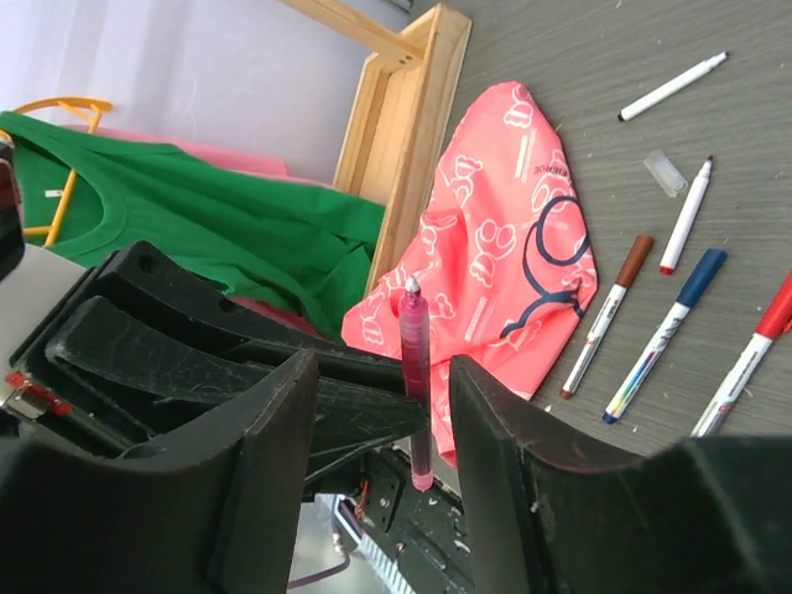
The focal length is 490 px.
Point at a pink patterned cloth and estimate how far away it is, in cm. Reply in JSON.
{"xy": [499, 256], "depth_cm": 45.2}
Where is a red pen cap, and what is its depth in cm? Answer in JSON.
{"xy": [776, 322], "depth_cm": 27.8}
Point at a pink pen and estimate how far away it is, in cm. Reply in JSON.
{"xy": [413, 308], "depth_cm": 14.9}
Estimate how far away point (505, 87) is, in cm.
51.1
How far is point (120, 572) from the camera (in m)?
0.048
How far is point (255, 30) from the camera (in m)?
0.792
